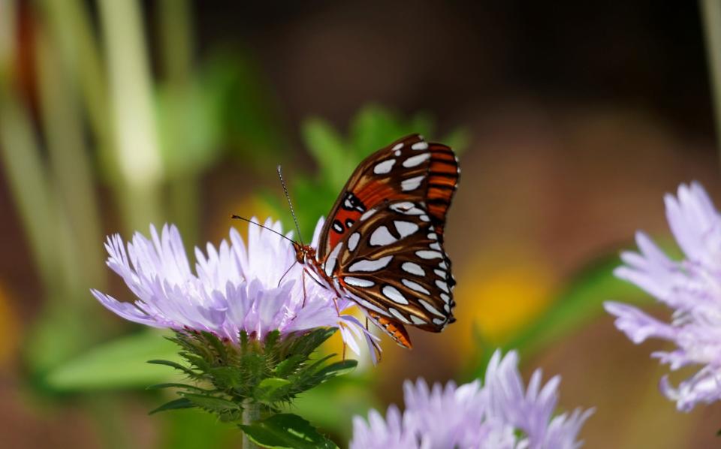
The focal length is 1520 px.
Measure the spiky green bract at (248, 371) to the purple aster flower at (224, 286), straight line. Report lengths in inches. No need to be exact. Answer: ~1 in.
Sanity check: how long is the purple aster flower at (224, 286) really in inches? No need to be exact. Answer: ~2 in.
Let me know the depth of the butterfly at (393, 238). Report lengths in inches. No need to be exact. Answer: ~13 in.
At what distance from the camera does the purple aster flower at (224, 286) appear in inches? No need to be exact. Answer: ~12 in.
